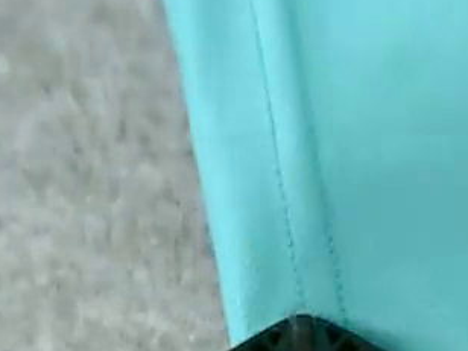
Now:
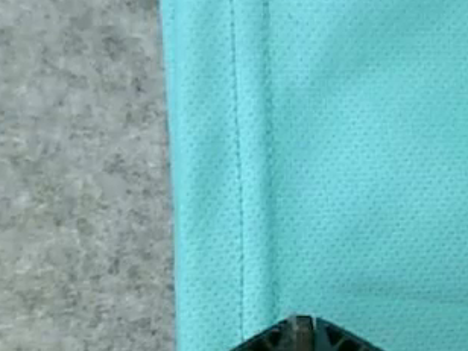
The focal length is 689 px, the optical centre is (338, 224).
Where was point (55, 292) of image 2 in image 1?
[63, 167]
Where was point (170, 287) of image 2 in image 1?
[189, 152]
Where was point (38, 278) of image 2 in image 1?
[41, 154]
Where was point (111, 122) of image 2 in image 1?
out of view
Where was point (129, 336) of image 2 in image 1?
[154, 208]
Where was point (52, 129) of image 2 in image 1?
out of view
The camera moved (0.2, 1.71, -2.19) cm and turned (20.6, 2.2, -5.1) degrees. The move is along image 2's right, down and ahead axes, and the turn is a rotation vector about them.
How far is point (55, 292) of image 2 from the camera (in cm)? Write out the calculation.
Same point in image 1: (63, 167)
Lens distortion: small
With the camera's turn undone = (63, 167) rotated by (-20.6, -2.2, 5.1) degrees = (18, 393)
Shift in y = 393 - 292 = 101 px
Pixels from centre = 393 - 224 = 169 px
Depth = (focal length * move down - pixels from centre * move ahead) / shift = (689 * 1.71 - 169 * (-2.19)) / 101 = (1178.19 - (-370.11)) / 101 = 1548.3 / 101 = 15.3 cm
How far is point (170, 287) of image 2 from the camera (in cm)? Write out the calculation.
Same point in image 1: (189, 152)
Lens distortion: small
With the camera's turn undone = (189, 152) rotated by (-20.6, -2.2, 5.1) degrees = (153, 389)
Shift in y = 389 - 287 = 102 px
Pixels from centre = 389 - 224 = 165 px
Depth = (focal length * move down - pixels from centre * move ahead) / shift = (689 * 1.71 - 165 * (-2.19)) / 102 = (1178.19 - (-361.35)) / 102 = 1539.54 / 102 = 15.1 cm
